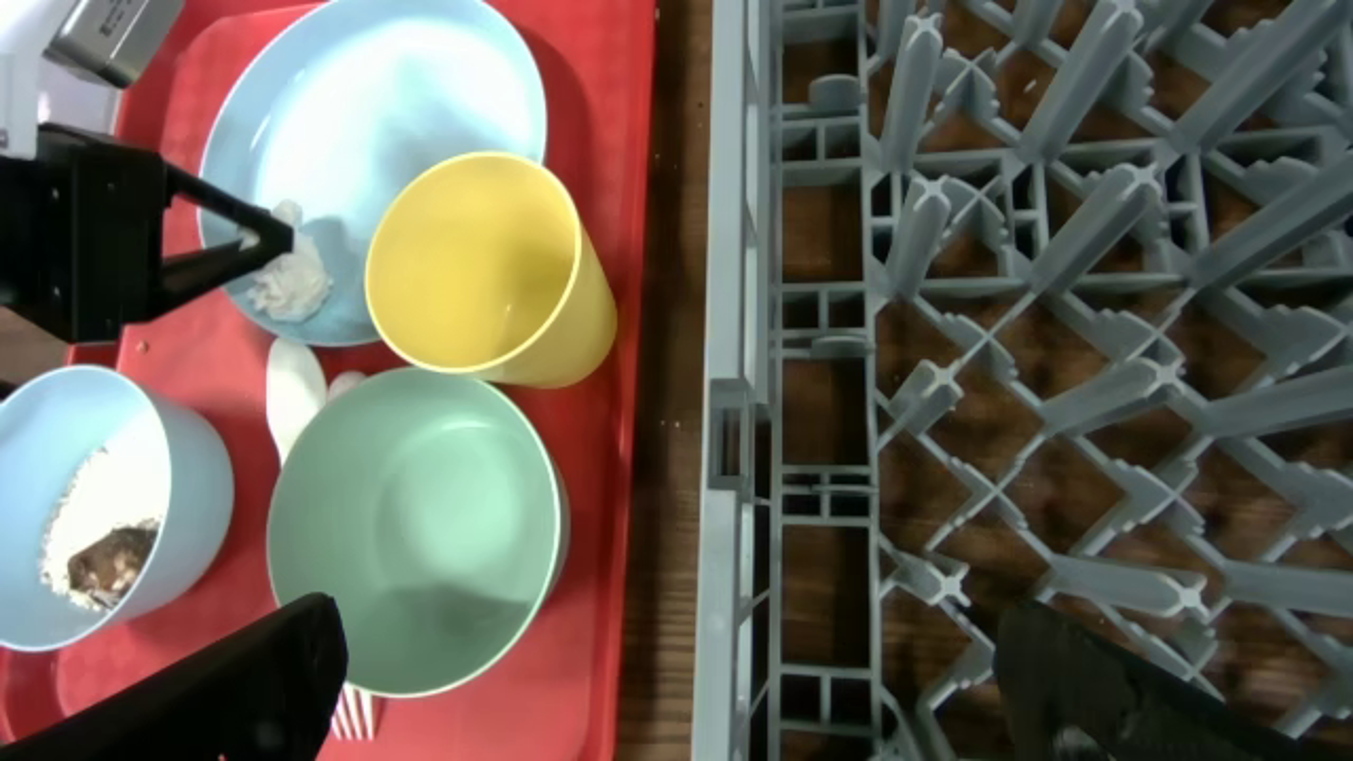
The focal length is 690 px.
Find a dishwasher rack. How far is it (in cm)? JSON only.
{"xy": [1058, 318], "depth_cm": 26.5}
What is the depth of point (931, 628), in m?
0.252
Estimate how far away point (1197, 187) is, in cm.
24.6
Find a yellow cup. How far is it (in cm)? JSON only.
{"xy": [491, 263], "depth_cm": 27.3}
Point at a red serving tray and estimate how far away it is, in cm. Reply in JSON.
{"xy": [603, 87], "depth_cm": 32.5}
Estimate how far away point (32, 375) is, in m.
0.367
